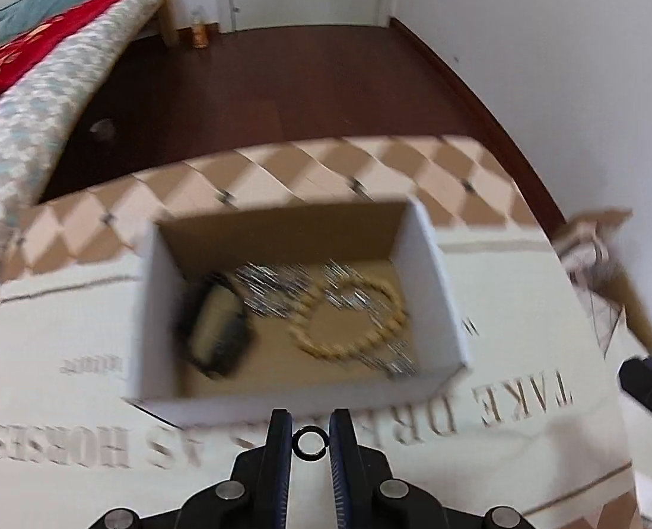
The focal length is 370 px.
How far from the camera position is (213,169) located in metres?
0.349

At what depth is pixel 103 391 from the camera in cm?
22.0

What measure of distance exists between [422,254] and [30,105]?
27.73 inches

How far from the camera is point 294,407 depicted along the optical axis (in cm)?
19.1

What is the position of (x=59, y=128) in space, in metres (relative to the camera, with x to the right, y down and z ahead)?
(-0.459, -0.265, 0.486)

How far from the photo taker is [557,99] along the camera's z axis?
81.7cm

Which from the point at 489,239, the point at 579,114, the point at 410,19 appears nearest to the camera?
the point at 489,239

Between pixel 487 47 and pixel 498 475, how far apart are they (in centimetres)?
138.3

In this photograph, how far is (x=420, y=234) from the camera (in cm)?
23.4

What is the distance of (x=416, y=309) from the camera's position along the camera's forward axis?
0.250 m

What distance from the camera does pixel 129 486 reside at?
0.184 m

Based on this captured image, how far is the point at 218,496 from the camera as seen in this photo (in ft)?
0.198

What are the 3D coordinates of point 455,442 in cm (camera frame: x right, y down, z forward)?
(9.1, 11.8, 21.6)

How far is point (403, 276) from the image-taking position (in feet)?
0.889

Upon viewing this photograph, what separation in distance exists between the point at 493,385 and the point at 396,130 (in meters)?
1.079

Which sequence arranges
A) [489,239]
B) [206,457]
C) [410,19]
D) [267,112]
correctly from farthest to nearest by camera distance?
1. [410,19]
2. [267,112]
3. [489,239]
4. [206,457]

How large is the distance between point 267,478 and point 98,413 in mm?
214

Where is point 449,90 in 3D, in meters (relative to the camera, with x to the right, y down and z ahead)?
(0.532, -0.773, 1.393)

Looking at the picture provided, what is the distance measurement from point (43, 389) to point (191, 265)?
0.537ft

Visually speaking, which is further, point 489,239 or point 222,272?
point 489,239

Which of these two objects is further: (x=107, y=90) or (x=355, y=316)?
(x=107, y=90)

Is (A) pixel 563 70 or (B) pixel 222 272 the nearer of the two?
(B) pixel 222 272

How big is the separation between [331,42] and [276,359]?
71.79 inches
